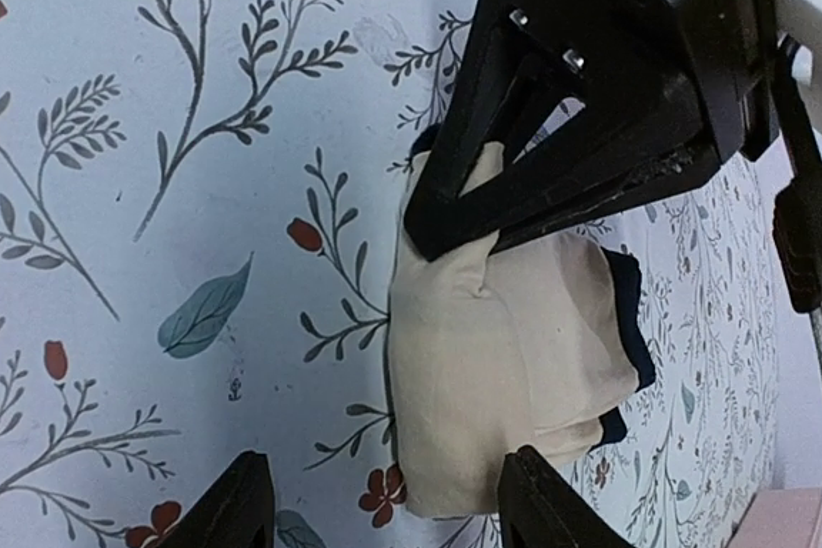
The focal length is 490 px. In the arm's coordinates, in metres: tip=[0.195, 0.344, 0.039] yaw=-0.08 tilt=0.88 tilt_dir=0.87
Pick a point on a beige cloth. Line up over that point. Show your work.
Beige cloth: pixel (507, 356)
Where the gripper would land: (321, 447)
Offset right in the picture ≈ 0.033 m
Offset up in the picture ≈ 0.023 m
Picture right, in the arm's axes = (cos(yaw), sin(yaw)) = (cos(-0.08), sin(-0.08)) = (0.997, -0.080)
Picture up, in the arm's axes = (-sin(yaw), cos(yaw)) = (0.080, 0.997)
Move = offset right * picture right + offset up * picture up = 0.033 * (0.997, -0.080) + 0.023 * (0.080, 0.997) = (0.035, 0.020) m
Goal = tip + move = (0.195, 0.344) + (0.035, 0.020) = (0.230, 0.364) m
Distance to move = sqrt(0.035^2 + 0.020^2) = 0.040 m
Already lined up (within 0.02 m)? 0.040 >= 0.02, so no
